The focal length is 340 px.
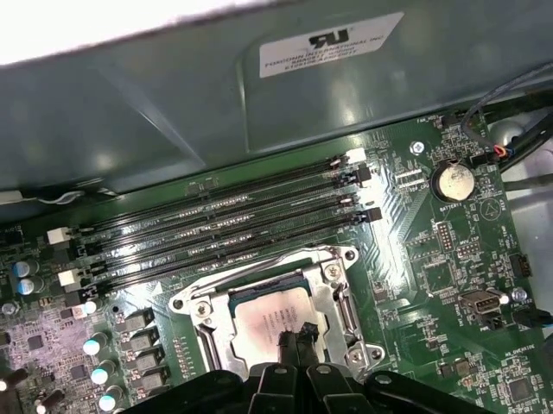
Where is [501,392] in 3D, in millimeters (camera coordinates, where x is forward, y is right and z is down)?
(191, 128, 102)

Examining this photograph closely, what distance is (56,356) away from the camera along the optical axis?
0.18m

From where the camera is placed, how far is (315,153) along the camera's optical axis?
0.18 meters

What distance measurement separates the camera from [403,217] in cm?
18.9

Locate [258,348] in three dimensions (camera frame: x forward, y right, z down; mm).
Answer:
(175, -9, 71)

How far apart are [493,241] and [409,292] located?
0.187 feet

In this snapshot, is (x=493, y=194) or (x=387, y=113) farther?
(x=493, y=194)

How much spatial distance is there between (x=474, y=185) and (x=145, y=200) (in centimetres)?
18.1

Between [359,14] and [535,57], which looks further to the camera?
[535,57]

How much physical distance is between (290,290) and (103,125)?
12.0 centimetres

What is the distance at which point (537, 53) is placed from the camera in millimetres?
129

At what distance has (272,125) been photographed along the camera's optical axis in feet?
0.43

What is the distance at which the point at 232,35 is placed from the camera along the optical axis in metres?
0.06

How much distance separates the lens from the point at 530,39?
0.11 m

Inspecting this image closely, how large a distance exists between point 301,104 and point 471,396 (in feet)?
0.62

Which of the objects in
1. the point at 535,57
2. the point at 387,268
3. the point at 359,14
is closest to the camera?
the point at 359,14

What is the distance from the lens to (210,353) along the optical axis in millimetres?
177
